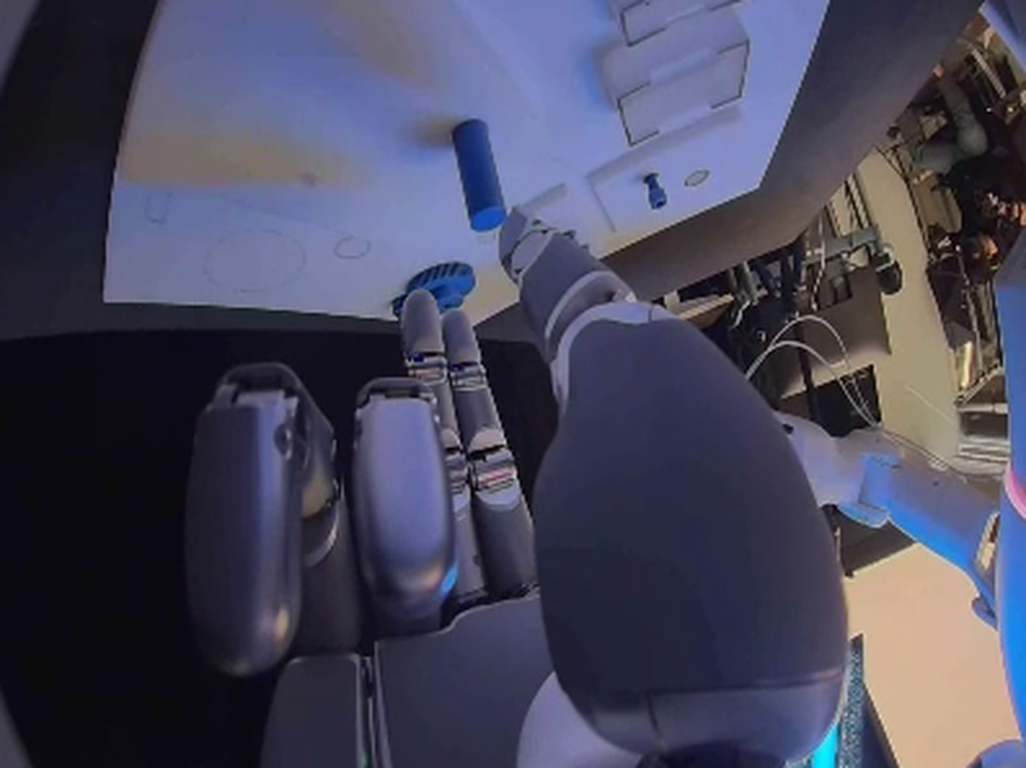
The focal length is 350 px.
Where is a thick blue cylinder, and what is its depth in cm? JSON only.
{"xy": [484, 205], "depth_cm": 12.8}
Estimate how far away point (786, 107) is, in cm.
18.9
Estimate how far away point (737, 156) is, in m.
0.239
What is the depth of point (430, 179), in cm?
17.0
